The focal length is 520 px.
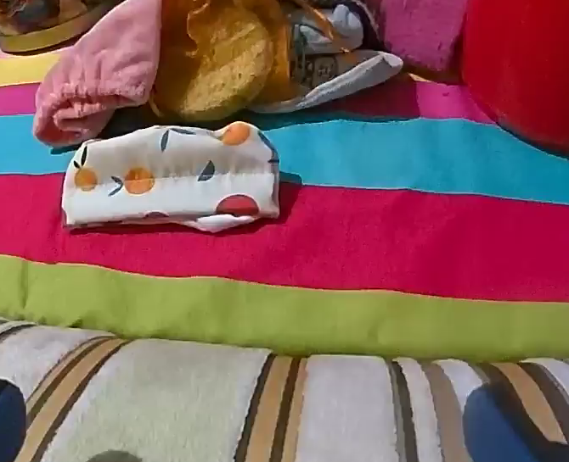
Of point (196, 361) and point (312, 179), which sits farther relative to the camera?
point (312, 179)

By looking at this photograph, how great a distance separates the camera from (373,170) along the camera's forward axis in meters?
0.283

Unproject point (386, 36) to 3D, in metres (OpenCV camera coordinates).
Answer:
(0.072, -0.133, 0.338)

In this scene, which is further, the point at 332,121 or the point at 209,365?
the point at 332,121

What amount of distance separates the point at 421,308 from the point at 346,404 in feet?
0.302

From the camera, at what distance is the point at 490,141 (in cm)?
29.5

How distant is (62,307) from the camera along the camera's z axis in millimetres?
239

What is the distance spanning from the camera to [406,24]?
0.328m

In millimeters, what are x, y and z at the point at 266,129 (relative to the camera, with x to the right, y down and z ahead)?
(-11, -61, 310)

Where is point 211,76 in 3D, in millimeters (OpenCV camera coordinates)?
(-42, -92, 300)

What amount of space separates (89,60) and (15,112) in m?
0.111

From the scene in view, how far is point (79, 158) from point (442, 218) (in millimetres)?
191

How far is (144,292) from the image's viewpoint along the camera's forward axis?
0.794 feet

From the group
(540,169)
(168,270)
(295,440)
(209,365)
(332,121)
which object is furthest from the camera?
(332,121)

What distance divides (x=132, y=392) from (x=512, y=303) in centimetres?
17.0

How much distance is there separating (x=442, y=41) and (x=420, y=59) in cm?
2.0

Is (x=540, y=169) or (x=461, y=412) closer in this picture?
(x=461, y=412)

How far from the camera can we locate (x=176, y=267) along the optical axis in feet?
0.819

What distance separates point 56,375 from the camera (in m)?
0.151

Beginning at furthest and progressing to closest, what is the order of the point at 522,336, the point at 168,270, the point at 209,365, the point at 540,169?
the point at 540,169, the point at 168,270, the point at 522,336, the point at 209,365

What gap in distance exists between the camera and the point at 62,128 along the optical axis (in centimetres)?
29.6

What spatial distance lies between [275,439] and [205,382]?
0.034 meters

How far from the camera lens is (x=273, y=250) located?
9.95 inches
